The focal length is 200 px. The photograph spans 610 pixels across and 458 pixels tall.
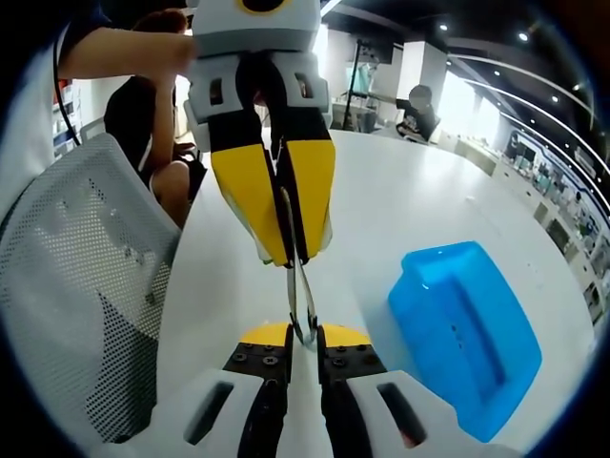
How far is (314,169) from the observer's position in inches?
2.95

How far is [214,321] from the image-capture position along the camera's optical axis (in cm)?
13.9

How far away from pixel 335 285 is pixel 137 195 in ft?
0.741

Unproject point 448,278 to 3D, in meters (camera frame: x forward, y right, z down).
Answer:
(0.182, 0.159, 0.050)

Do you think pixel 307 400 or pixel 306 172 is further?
pixel 307 400

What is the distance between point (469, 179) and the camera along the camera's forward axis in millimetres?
508

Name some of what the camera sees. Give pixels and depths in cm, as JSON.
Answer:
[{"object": "container", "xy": [468, 324], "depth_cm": 14.2}]

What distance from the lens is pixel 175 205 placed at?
53.3 cm

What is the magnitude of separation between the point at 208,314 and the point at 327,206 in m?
0.134

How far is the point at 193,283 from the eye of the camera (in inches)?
6.33

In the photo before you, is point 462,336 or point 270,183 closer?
point 270,183

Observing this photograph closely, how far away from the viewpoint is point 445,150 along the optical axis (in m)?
2.314

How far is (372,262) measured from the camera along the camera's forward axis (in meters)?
0.202

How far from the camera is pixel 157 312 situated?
14.7cm

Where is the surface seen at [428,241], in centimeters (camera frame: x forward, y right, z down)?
(23.7, 16.5, 1.1)

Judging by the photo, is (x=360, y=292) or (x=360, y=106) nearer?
(x=360, y=292)

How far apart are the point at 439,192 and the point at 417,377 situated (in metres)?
0.388

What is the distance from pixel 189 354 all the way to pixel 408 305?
0.173 metres
